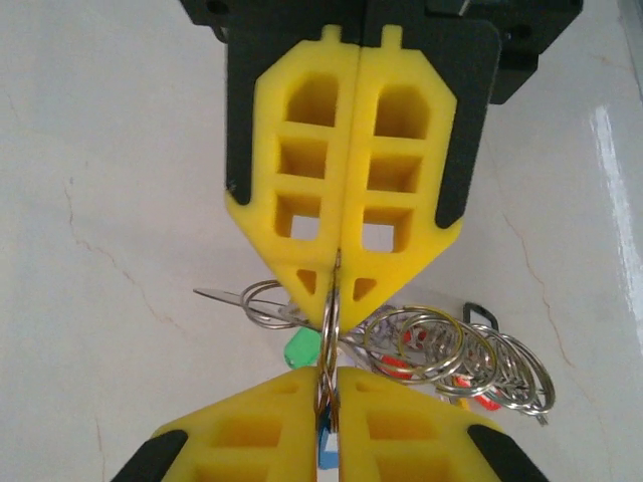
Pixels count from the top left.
Looking at this frame, should the TCP go left to align with the green tag at (302, 348)? Answer yes or no.
Answer: yes
Question for the scene: gripper goes 0.087 meters ahead in its facing direction — is the green tag at (302, 348) still beyond it? Answer yes or no.
Answer: yes
